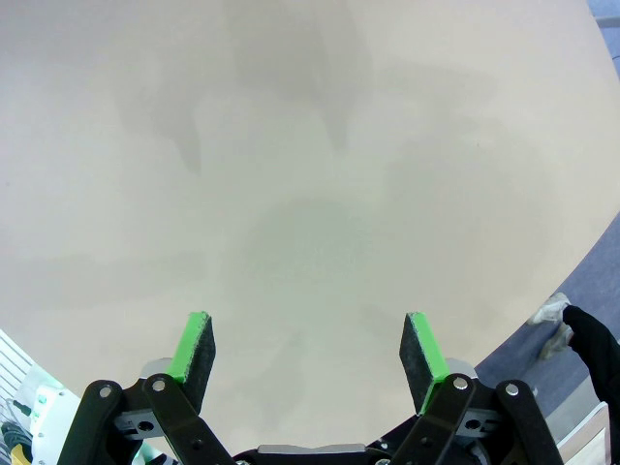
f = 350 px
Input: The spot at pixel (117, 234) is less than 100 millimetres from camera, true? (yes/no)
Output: No
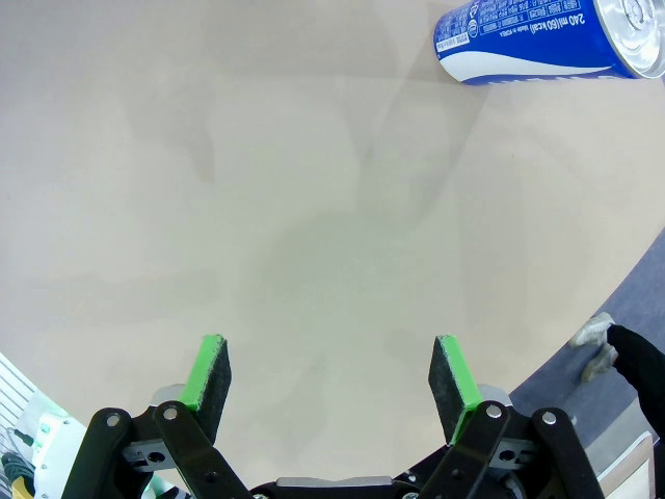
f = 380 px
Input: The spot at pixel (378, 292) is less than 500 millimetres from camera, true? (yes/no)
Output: Yes
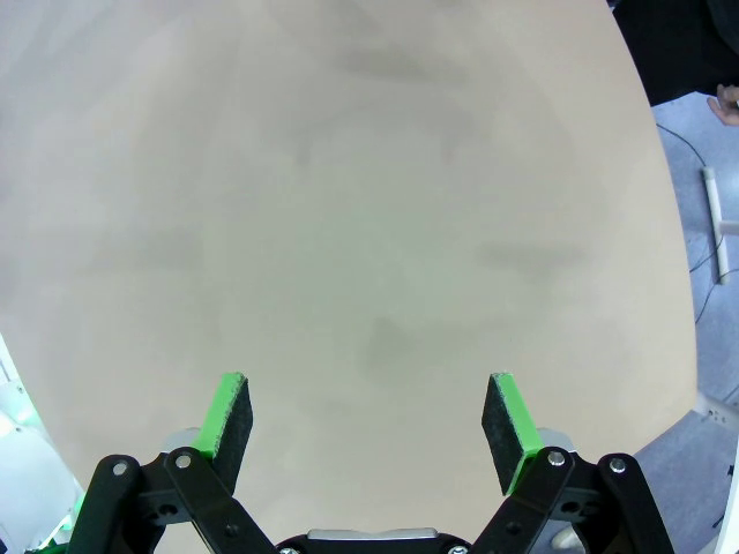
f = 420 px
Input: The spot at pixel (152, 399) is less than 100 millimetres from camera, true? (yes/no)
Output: No
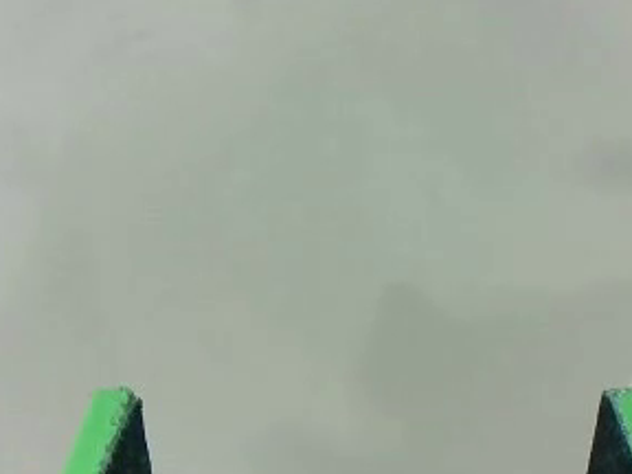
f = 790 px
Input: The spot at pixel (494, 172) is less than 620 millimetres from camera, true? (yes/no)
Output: Yes
